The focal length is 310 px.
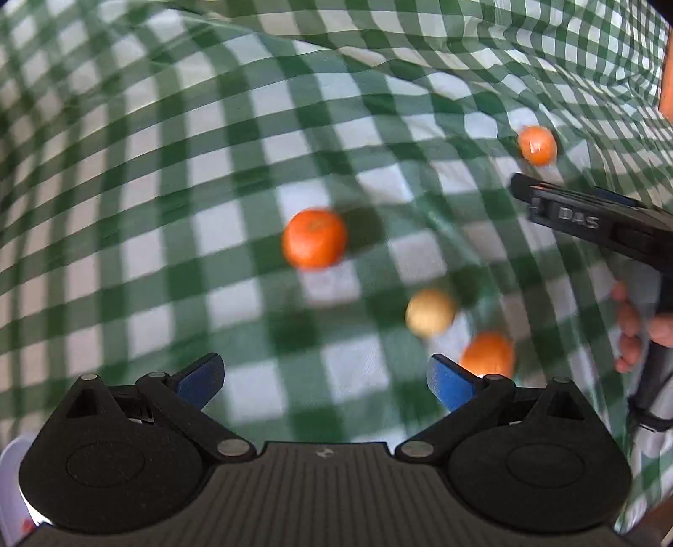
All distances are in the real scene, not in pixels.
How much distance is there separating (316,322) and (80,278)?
184 mm

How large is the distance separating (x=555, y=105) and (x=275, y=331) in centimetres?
37.4

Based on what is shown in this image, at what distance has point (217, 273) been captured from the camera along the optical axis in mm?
190

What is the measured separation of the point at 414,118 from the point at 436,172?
0.060m

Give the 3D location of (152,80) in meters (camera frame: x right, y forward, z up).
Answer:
(-0.168, 0.219, 0.191)

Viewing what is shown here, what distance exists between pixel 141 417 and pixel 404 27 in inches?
15.42

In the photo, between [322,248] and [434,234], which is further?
[434,234]

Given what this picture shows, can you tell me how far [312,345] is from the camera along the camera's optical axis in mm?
176

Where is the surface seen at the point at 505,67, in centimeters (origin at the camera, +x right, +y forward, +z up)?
(21.0, 26.2, 25.2)

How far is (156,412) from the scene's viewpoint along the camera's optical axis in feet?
0.238

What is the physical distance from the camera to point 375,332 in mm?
180

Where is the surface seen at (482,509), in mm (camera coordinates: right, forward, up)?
(27, 38, -40)

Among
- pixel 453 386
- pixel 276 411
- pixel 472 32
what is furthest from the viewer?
pixel 472 32

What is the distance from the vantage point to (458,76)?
0.805 ft

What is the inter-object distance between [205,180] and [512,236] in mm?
234

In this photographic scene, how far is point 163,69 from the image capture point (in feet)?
0.708

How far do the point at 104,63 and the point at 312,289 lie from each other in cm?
31.1

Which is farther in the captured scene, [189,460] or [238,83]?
[238,83]

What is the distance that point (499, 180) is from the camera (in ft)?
0.726

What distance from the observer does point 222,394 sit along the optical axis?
0.163m

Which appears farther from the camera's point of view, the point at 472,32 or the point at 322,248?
the point at 472,32

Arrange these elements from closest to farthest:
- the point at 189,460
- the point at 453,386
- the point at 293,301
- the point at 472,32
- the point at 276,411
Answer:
1. the point at 189,460
2. the point at 453,386
3. the point at 276,411
4. the point at 293,301
5. the point at 472,32

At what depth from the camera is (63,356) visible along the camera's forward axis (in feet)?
0.532
